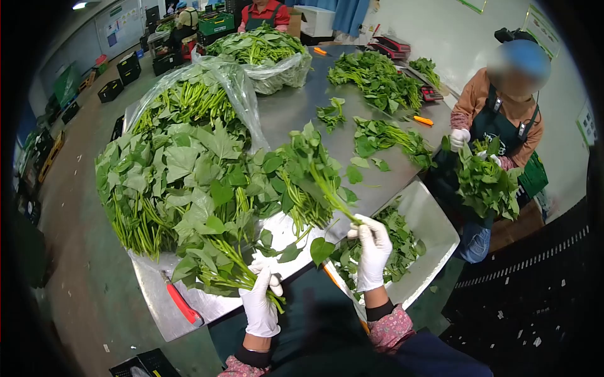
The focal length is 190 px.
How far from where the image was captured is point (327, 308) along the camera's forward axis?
1.507 ft

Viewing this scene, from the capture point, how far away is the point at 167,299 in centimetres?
36.0

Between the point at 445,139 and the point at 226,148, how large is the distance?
62.6 cm

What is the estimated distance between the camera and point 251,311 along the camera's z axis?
28.1 cm

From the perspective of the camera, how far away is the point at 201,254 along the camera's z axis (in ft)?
0.837

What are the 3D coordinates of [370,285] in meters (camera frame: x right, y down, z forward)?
(0.121, 0.187, 0.325)

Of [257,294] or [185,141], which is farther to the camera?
[185,141]

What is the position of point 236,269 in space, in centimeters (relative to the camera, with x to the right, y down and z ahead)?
(-13.2, 15.0, 31.8)

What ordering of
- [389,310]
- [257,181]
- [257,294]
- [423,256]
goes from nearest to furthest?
[257,294] → [389,310] → [257,181] → [423,256]

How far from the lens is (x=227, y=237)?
1.174 feet

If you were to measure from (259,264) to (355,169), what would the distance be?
0.460 m

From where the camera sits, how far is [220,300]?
0.401 metres

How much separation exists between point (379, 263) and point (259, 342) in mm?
272

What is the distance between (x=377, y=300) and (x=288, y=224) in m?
0.308

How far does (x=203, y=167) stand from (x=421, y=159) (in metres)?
0.779

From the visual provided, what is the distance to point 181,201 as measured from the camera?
0.337 m

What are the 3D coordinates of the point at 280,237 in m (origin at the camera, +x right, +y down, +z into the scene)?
(-0.072, 0.131, 0.504)

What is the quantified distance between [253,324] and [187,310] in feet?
0.791

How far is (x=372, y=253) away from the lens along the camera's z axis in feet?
1.083

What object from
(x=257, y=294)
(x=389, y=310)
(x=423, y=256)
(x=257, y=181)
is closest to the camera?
(x=257, y=294)

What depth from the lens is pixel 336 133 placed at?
0.794 m

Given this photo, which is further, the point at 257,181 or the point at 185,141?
the point at 257,181
